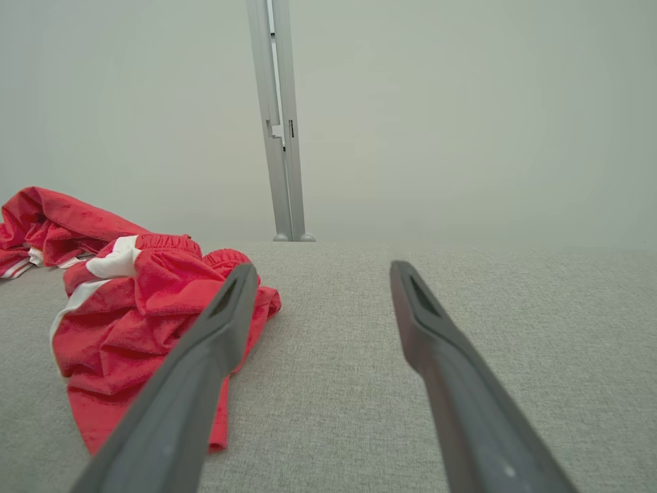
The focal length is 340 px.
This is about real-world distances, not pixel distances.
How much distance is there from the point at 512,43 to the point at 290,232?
0.570 metres

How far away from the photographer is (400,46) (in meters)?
0.616

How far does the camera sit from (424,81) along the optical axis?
2.085 feet

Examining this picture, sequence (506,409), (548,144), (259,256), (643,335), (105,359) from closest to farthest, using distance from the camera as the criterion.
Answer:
(506,409), (105,359), (643,335), (259,256), (548,144)

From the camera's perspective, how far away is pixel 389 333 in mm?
298

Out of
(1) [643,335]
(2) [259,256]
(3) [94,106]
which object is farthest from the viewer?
(3) [94,106]

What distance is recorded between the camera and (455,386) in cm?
6.8

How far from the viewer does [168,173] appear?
2.592 ft

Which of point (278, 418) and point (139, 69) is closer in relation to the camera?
point (278, 418)

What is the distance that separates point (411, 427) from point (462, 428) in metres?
0.185

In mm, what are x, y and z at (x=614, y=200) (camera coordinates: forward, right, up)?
(680, 565, 91)

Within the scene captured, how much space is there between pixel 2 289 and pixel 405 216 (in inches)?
27.46

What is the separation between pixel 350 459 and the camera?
206 mm

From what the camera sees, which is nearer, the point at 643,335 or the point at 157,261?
the point at 157,261

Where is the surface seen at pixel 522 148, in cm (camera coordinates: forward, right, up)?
(66.2, 37.3, 18.9)

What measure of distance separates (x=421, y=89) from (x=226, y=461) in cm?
65.8

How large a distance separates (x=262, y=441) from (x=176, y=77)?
732mm

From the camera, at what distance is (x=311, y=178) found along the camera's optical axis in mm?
749

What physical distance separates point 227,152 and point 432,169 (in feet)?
1.462

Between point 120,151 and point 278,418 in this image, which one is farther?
point 120,151

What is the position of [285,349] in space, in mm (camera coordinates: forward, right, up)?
(284, -37, -87)

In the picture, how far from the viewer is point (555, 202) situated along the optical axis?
69.7 cm

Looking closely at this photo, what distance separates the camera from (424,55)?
0.617 m
